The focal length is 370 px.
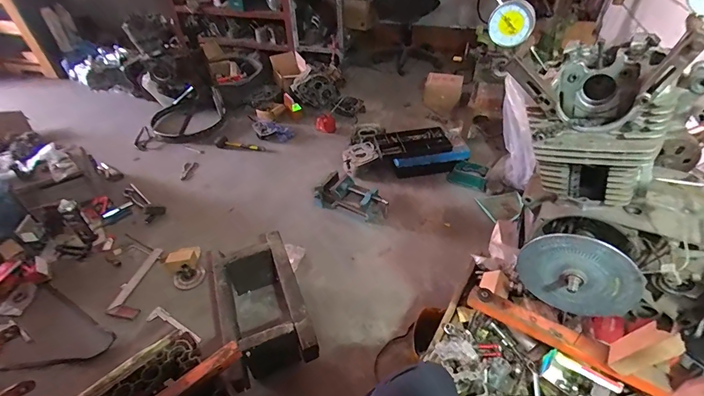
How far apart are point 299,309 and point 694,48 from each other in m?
1.050

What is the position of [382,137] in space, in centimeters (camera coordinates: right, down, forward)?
(16.9, -33.4, 206.1)

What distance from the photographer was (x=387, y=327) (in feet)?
4.370

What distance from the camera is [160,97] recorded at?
2.555m

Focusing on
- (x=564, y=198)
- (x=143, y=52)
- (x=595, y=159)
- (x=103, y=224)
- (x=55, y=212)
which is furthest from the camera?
(x=143, y=52)

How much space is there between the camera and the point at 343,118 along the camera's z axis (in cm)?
262.2

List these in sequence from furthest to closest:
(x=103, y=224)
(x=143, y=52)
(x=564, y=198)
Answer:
(x=143, y=52)
(x=103, y=224)
(x=564, y=198)

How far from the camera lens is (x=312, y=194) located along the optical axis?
5.901 ft

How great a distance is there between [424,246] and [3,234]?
172.8 cm

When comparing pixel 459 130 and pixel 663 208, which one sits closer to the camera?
pixel 663 208

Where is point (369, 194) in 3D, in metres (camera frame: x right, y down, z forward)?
(0.079, -0.015, 1.698)

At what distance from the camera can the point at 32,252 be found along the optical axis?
61.12 inches

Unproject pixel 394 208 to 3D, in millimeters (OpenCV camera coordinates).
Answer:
(203, 51, 1772)

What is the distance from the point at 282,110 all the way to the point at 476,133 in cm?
130.0

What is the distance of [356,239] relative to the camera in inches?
65.51

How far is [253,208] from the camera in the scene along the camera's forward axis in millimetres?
1844

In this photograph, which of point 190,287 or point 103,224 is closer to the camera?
point 190,287

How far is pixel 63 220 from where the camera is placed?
5.044 ft

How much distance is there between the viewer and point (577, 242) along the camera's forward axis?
1.648 ft

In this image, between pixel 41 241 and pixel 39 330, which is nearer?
pixel 39 330

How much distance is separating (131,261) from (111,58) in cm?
151.3

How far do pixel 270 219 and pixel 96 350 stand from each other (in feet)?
2.702

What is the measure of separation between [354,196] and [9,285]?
55.15 inches
